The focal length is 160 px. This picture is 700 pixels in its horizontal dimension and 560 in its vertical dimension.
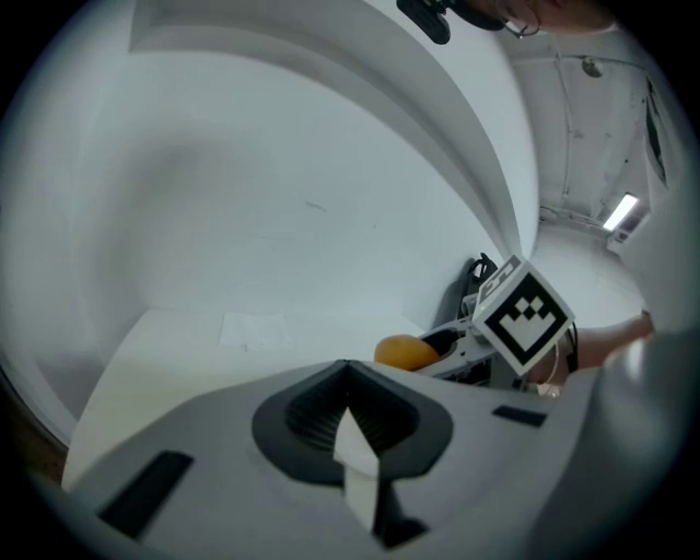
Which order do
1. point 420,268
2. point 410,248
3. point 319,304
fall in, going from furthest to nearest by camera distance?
1. point 420,268
2. point 410,248
3. point 319,304

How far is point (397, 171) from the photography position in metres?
0.407

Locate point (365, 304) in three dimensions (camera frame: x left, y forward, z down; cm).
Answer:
(-5.2, 52.1, 7.9)

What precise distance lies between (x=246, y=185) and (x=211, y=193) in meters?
0.068

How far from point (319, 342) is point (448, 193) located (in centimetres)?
69.4

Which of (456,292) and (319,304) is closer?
(319,304)

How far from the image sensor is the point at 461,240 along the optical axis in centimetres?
70.8

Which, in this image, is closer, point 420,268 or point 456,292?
point 420,268

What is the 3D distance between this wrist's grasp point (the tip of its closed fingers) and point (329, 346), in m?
0.258

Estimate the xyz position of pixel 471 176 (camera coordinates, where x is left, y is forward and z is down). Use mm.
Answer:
(-578, 598, -491)

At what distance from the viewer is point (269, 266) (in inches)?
13.25

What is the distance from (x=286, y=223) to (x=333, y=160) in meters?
0.177

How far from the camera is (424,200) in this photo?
0.497 meters

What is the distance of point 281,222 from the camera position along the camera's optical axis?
31.8 centimetres

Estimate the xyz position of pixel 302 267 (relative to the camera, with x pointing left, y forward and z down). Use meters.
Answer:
(0.110, 0.375, -0.030)

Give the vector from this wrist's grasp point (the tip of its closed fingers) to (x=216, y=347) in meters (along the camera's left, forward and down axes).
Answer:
(0.241, 0.120, 0.064)

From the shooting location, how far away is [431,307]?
0.765 metres

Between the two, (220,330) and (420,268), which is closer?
(220,330)

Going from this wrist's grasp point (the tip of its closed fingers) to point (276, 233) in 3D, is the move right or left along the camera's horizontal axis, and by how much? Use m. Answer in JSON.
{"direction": "left", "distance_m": 0.161}

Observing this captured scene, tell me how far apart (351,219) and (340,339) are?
294mm

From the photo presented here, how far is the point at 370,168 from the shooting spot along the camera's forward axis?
14.48 inches

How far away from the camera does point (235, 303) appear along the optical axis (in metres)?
0.322

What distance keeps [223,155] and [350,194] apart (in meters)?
0.281

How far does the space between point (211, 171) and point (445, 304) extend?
106.8cm

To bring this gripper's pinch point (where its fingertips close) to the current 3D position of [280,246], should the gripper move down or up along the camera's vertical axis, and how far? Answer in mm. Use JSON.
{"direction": "up", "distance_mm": 125}

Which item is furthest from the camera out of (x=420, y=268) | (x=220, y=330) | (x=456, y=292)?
(x=456, y=292)

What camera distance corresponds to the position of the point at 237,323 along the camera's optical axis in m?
0.305
